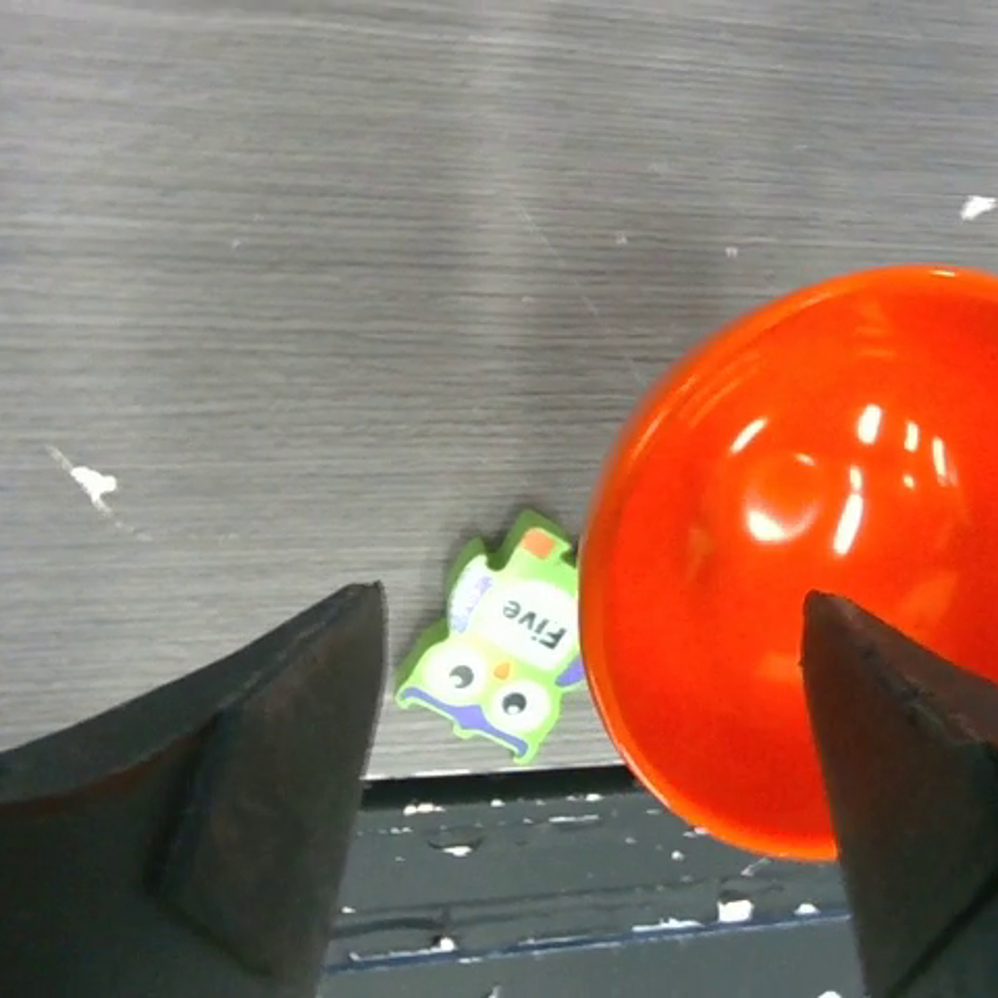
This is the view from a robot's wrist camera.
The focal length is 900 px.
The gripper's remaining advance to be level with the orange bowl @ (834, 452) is 4.2 centimetres.
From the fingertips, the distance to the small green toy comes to 12.9 centimetres.
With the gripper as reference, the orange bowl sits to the right.
